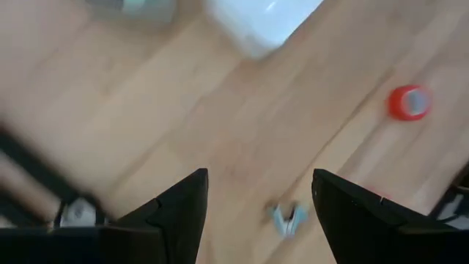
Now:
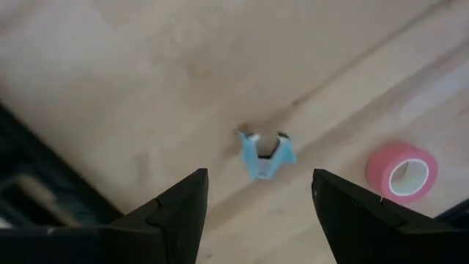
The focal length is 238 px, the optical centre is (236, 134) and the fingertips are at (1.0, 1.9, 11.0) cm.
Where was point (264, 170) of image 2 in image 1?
[289, 229]
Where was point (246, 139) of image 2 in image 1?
[273, 210]
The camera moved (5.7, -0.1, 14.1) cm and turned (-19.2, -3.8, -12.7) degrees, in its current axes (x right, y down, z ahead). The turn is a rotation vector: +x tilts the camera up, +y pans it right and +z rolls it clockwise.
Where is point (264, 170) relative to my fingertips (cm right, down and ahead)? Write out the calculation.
Match in image 1: (289, 229)
Lens distortion: small
Without the rotation = (289, 229) rotated by (19.2, 3.8, 12.7) degrees = (289, 156)
Disparity in x = 289 - 264 = 25 px
Pixels from centre = 289 - 236 = 53 px
Depth = (focal length × move right - pixels from centre × move ahead) / disparity = (238 × 5.7 - 53 × 14.1) / 25 = (1356.6 - 747.3) / 25 = 609.3 / 25 = 24.4 cm
Right of the camera = (x - centre x) × depth / focal length = (264 - 236) × 24.4 / 238 = 2.9 cm
Down from the camera = (y - centre y) × depth / focal length = (170 - 134) × 24.4 / 238 = 3.7 cm
Offset = (right, down, depth) - fingertips = (2.9, 3.7, 24.4) - (1.0, 1.9, 11.0) = (1.9, 1.8, 13.4) cm
Is that point where the fingertips would close? no
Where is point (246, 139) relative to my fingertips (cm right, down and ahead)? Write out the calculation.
Match in image 1: (273, 210)
Lens distortion: small
Without the rotation = (273, 210) rotated by (19.2, 3.8, 12.7) degrees = (279, 136)
Disparity in x = 279 - 246 = 33 px
Pixels from centre = 279 - 236 = 43 px
Depth = (focal length × move right - pixels from centre × move ahead) / disparity = (238 × 5.7 - 43 × 14.1) / 33 = (1356.6 - 606.3) / 33 = 750.3 / 33 = 22.7 cm
Right of the camera = (x - centre x) × depth / focal length = (246 - 236) × 22.7 / 238 = 1.0 cm
Down from the camera = (y - centre y) × depth / focal length = (139 - 134) × 22.7 / 238 = 0.5 cm
Offset = (right, down, depth) - fingertips = (1.0, 0.5, 22.7) - (1.0, 1.9, 11.0) = (0.0, -1.4, 11.7) cm
Is that point where the fingertips would close? no
